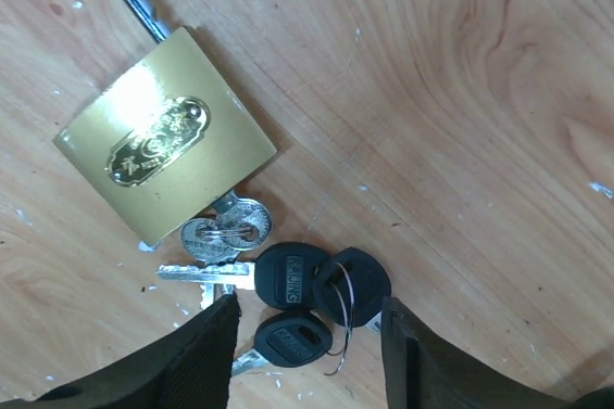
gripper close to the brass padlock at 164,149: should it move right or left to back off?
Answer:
right
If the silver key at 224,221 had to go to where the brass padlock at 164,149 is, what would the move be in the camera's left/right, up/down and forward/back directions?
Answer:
left by 1.4 cm / up by 2.1 cm / back by 1.8 cm
